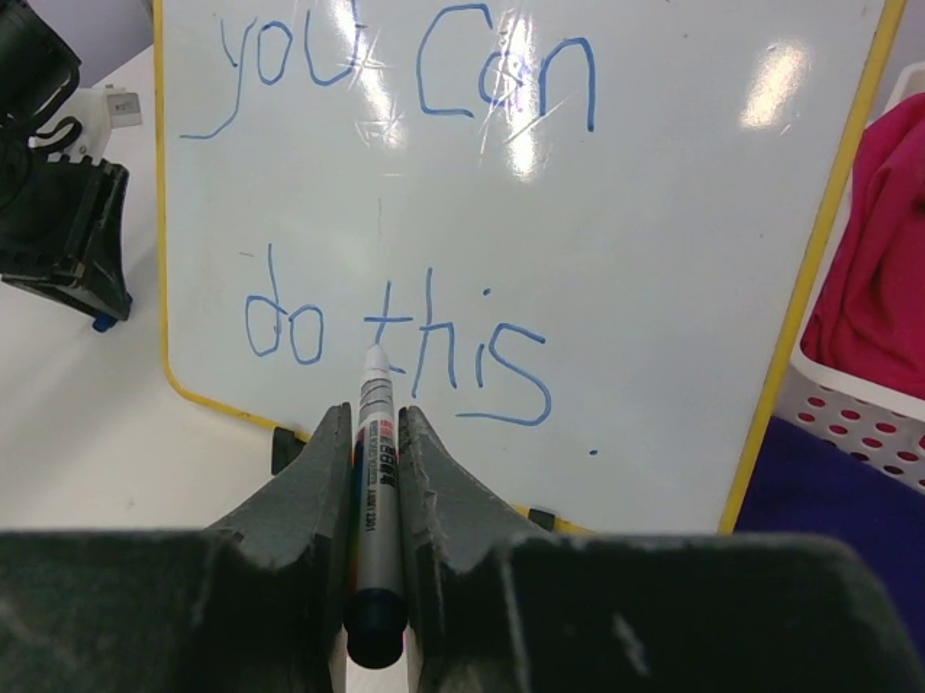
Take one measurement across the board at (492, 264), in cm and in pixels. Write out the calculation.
Real size ≈ 34.7 cm
Endpoints: (161, 264), (815, 264)
Size in the image = 815 - 161 = 654 px
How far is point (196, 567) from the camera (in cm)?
3.8
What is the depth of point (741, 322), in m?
0.256
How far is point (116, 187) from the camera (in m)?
0.455
